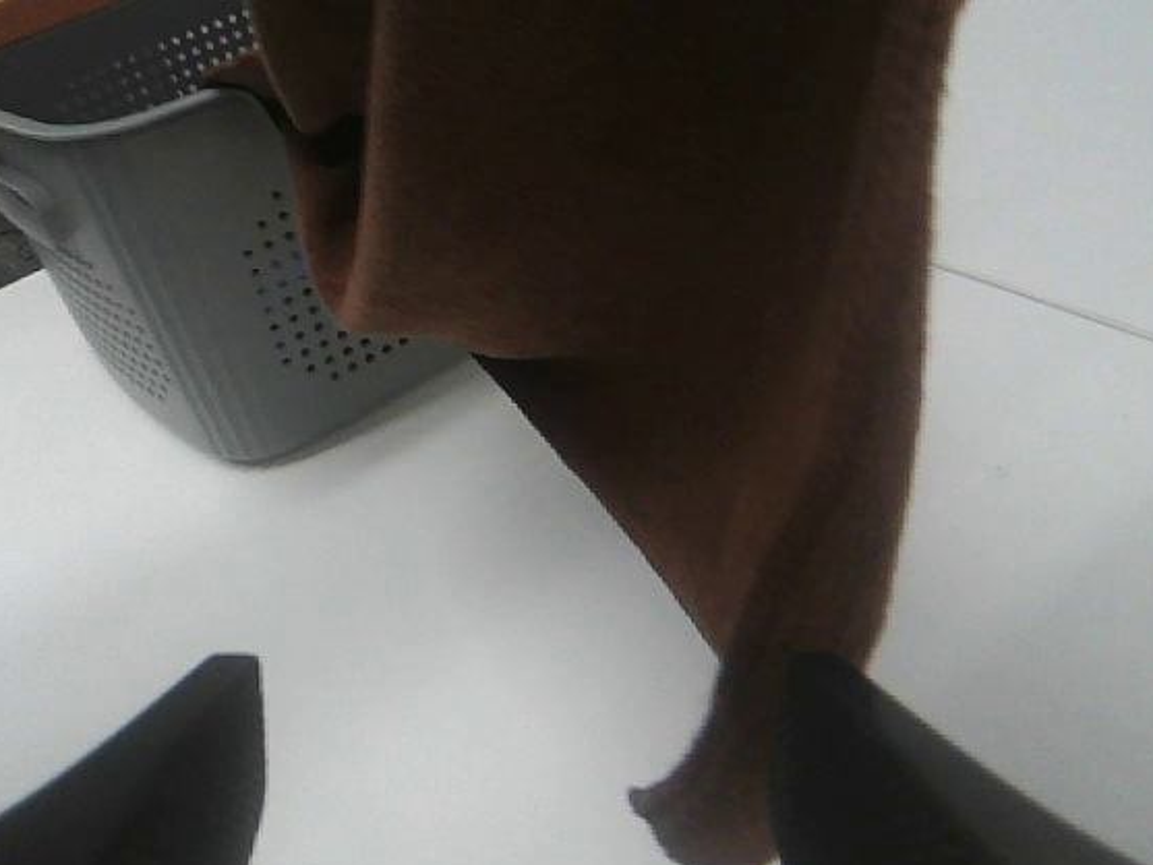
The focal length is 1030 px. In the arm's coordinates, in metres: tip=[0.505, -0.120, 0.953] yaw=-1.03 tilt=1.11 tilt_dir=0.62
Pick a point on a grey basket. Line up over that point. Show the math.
Grey basket: at (168, 311)
Going straight down, the gripper lands: below the picture
Gap right in the picture ~ -0.156 m
Gap up in the picture ~ 0.269 m
Picture right, in the arm's axes = (cos(yaw), sin(yaw)) = (cos(-1.03), sin(-1.03)) = (0.515, -0.857)
Picture up, in the arm's axes = (-sin(yaw), cos(yaw)) = (0.857, 0.515)
Move = gap right * picture right + gap up * picture up = -0.156 * (0.515, -0.857) + 0.269 * (0.857, 0.515) = (0.150, 0.272) m
New position = tip + move = (0.505, -0.120) + (0.150, 0.272) = (0.655, 0.152) m
Distance to move = sqrt(0.150**2 + 0.272**2) = 0.311 m
Lined up before moving (within 0.02 m)? 0.311 >= 0.02, so no
